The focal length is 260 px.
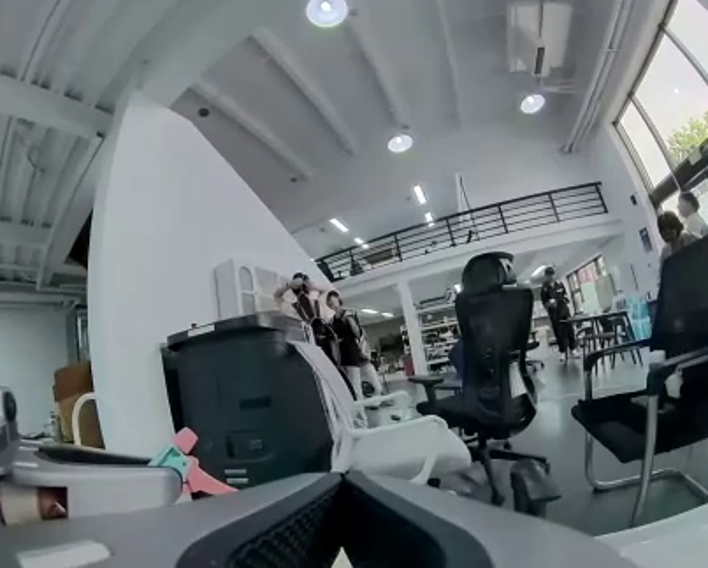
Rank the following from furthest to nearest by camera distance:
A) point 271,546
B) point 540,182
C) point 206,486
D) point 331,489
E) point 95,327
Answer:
1. point 540,182
2. point 95,327
3. point 206,486
4. point 331,489
5. point 271,546

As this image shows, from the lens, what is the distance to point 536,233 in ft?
10.755

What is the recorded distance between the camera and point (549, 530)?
0.041 metres

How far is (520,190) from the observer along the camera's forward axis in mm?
3764

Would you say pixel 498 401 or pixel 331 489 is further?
pixel 498 401

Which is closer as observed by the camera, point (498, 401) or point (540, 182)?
point (498, 401)

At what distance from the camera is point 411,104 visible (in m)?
3.679

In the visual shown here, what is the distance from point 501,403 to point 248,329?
0.913 metres

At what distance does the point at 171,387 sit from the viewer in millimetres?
864

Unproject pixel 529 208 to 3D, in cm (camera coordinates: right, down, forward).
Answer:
(250.1, -118.4, 354.9)

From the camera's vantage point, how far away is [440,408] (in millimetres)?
940

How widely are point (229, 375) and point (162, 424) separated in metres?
0.359

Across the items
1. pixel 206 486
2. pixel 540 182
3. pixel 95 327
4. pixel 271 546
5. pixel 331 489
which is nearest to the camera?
pixel 271 546

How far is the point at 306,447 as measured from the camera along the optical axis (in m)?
0.777

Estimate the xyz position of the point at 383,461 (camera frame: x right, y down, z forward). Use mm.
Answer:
(82, 448, 579)

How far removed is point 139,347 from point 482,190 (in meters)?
4.623

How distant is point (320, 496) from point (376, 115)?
15.201ft

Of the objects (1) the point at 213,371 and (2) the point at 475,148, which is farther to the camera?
(2) the point at 475,148

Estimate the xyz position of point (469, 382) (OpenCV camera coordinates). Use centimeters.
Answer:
(42.4, 33.8, 87.1)

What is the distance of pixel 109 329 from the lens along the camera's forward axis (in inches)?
28.71

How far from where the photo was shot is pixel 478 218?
385.9 centimetres

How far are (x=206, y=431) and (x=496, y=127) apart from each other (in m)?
4.875

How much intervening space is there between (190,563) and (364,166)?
4.873 metres
